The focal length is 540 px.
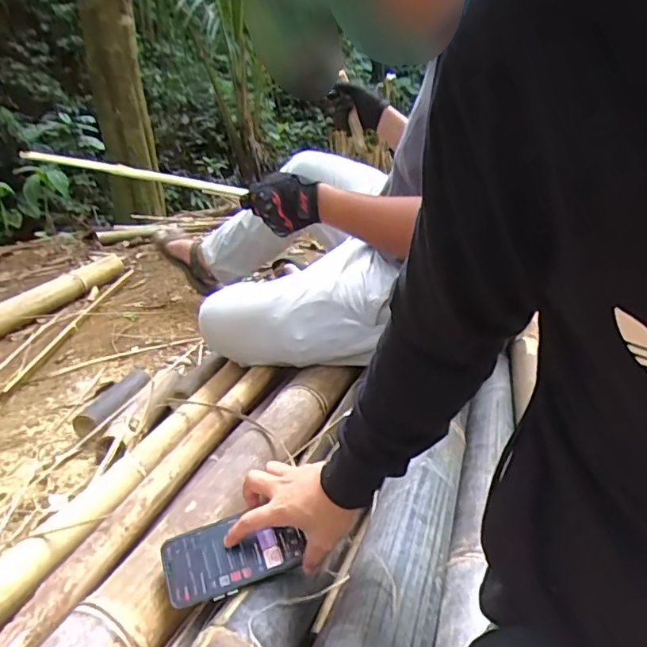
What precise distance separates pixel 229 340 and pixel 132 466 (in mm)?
298

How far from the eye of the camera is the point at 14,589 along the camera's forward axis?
60.2cm

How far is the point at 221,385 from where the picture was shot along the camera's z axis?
1066 millimetres

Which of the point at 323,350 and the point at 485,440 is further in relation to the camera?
the point at 323,350

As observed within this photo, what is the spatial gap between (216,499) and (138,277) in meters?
1.559

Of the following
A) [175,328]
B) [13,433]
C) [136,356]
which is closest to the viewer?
[13,433]

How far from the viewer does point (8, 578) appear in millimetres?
608

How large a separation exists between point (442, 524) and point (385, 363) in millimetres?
284

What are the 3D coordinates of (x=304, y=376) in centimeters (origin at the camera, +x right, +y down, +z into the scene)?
(-3.7, 10.0, 101.9)

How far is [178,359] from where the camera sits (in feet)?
4.327

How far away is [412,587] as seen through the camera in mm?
522

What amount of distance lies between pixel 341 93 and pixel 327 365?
75.1 cm

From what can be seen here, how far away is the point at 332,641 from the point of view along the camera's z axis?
0.477 metres

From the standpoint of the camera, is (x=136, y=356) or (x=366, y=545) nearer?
(x=366, y=545)

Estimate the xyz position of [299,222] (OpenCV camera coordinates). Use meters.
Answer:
(-0.040, -0.167, 0.888)

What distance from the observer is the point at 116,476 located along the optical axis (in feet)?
2.603

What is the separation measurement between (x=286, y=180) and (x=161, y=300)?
107.2cm

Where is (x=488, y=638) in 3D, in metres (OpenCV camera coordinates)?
(0.103, 0.198, 0.337)

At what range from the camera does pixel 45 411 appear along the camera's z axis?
115.1 centimetres

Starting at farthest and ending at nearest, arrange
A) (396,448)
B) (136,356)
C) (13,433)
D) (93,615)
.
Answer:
(136,356)
(13,433)
(93,615)
(396,448)

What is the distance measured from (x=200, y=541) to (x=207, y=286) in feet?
3.906

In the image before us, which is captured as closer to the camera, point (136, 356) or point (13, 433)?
point (13, 433)

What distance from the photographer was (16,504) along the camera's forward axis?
0.844 m
